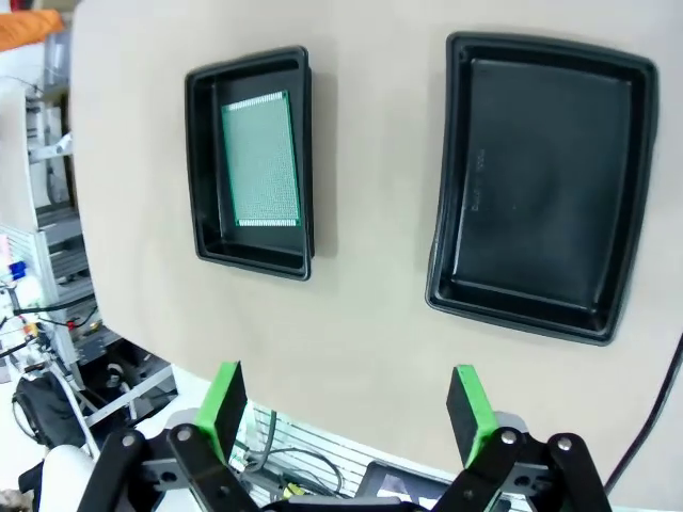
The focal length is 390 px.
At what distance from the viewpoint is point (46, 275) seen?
1.225 metres

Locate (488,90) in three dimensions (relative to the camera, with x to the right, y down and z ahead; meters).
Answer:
(0.100, -0.120, 0.227)

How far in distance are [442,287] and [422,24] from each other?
7.60 inches

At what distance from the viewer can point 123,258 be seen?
51.0 cm

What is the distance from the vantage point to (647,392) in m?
0.224

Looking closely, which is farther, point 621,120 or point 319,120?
point 319,120

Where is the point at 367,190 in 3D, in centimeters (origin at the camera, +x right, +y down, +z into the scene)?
(2.1, -6.0, 29.6)

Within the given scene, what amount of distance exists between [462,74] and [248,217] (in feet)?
0.771

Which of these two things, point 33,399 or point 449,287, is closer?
point 449,287

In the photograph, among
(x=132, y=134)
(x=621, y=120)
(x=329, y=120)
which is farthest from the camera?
(x=132, y=134)

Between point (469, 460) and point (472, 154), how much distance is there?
203 mm

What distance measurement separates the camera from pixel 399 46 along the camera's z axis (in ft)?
0.809

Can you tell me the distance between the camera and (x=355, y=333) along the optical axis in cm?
34.3

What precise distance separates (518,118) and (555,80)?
0.039 metres

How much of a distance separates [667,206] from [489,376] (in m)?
0.195

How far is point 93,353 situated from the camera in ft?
4.820

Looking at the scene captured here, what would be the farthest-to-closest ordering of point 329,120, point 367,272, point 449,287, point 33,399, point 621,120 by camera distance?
point 33,399 → point 367,272 → point 329,120 → point 449,287 → point 621,120

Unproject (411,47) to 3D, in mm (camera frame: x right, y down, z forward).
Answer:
(51, -160, 243)

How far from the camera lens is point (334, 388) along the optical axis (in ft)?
1.240

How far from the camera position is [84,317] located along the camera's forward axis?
5.234 ft

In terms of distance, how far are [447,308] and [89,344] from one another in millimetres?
1746

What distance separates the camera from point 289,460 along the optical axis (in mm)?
691

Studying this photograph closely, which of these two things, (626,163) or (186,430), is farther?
(626,163)
